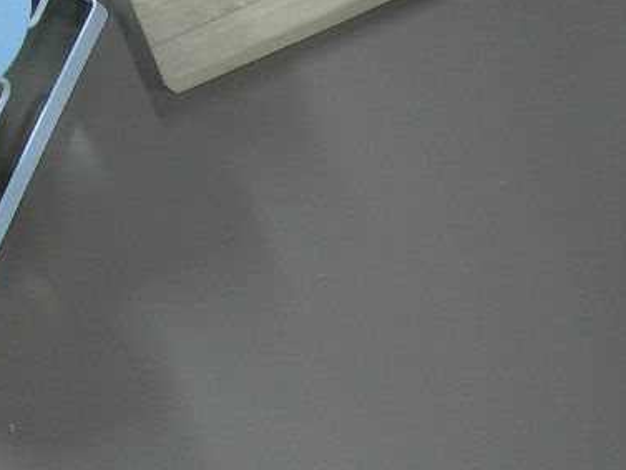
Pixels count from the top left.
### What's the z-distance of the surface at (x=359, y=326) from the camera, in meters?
0.380 meters

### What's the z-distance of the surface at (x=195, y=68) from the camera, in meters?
0.388 meters

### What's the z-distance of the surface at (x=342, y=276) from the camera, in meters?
0.383 meters

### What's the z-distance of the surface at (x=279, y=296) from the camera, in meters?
0.387 meters

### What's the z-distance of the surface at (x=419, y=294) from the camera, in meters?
0.377 meters

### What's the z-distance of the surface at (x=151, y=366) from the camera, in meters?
0.394 meters

